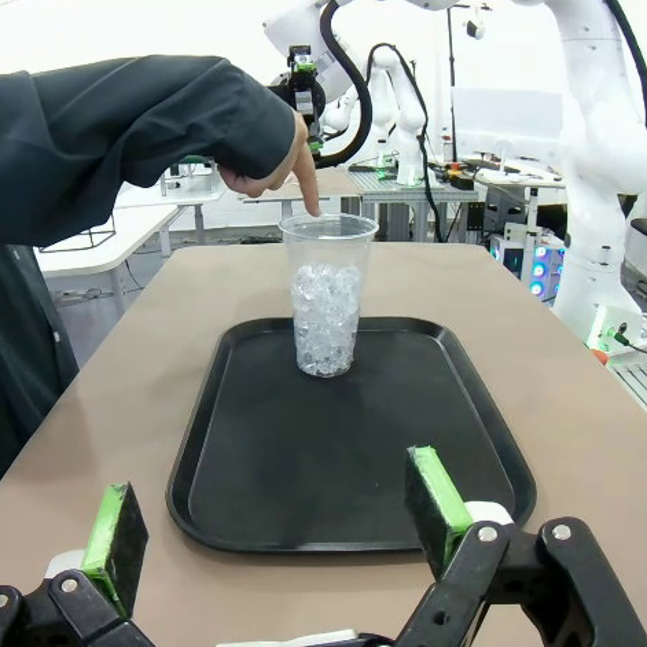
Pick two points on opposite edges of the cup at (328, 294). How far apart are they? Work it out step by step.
True span ≈ 15.7 cm
Edges: (328, 216), (328, 377)
Span in pixels = 377 - 216 = 161 px
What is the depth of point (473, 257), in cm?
81.0
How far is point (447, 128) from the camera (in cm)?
288.3
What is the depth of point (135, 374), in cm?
52.1
